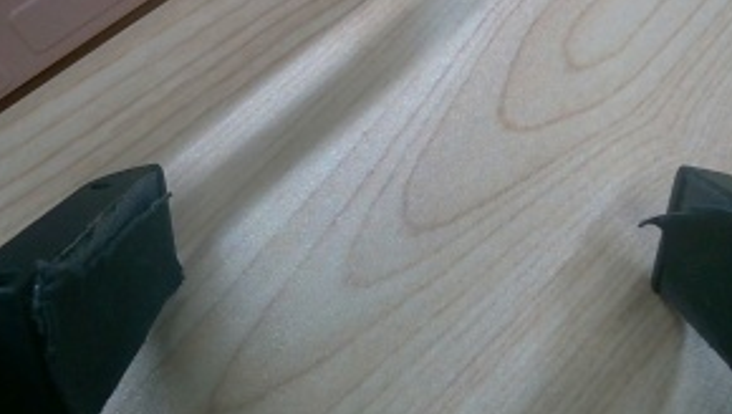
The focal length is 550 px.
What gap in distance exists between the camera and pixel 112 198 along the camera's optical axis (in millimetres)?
77

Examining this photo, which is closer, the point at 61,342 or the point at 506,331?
the point at 61,342

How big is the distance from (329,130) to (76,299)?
0.201 feet

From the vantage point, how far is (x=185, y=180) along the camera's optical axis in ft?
0.358

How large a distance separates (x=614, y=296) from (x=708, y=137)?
42 millimetres

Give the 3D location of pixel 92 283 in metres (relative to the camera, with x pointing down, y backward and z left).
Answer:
(0.009, -0.068, 0.034)

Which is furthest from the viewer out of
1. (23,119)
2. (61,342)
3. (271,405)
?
(23,119)

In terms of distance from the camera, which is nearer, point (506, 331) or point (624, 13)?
point (506, 331)

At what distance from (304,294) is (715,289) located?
6.5 centimetres

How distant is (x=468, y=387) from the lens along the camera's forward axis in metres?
0.094

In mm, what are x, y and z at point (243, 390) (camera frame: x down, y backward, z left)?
(31, -94, 21)

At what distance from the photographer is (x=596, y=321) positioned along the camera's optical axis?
0.098 metres

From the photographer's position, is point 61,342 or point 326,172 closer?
point 61,342

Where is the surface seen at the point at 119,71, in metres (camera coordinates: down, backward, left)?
(-0.029, -0.119, 0.053)

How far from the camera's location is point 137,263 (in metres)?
0.078

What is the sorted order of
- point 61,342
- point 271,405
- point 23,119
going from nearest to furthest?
point 61,342 → point 271,405 → point 23,119

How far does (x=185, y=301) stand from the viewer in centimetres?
10.0

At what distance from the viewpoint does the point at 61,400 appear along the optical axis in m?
0.062

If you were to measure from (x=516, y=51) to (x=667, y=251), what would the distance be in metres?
0.056

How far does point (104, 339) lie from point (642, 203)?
0.097 m

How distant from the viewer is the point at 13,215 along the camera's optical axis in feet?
0.349

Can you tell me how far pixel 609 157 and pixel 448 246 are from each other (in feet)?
0.128

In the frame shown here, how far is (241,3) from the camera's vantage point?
12.6cm
